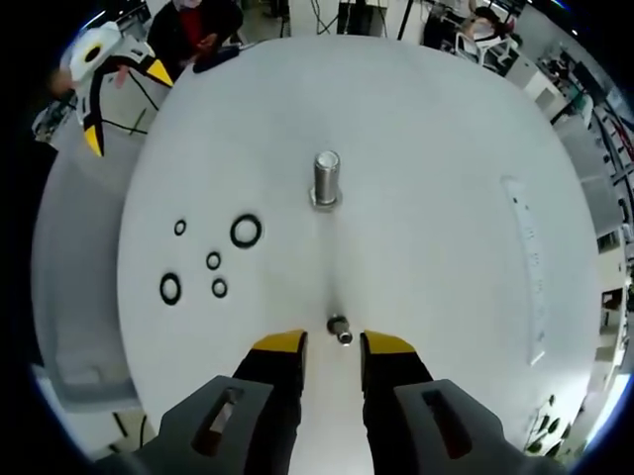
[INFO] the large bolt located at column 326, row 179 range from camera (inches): 6
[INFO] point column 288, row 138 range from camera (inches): 9
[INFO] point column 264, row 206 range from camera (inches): 8
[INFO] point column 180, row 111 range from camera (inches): 10
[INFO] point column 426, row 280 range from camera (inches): 7
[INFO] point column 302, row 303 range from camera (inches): 7
